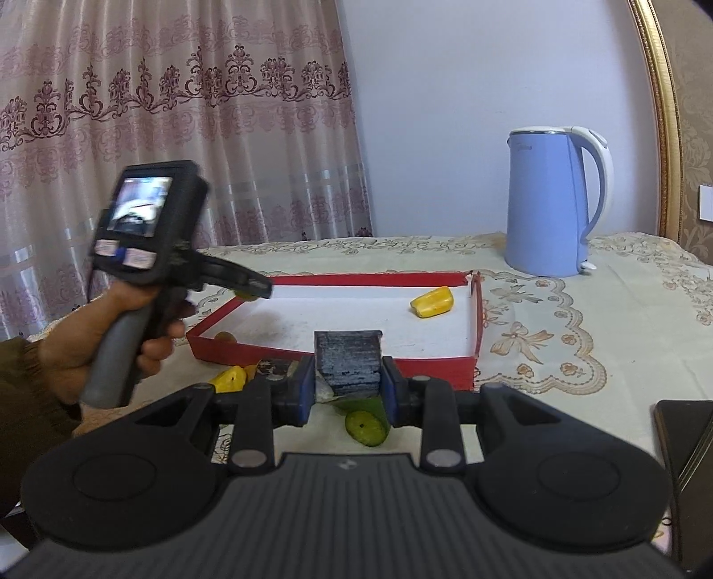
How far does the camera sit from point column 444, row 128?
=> 118.3 cm
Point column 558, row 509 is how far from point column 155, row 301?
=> 25.9 cm
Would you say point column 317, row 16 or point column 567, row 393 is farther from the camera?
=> point column 317, row 16
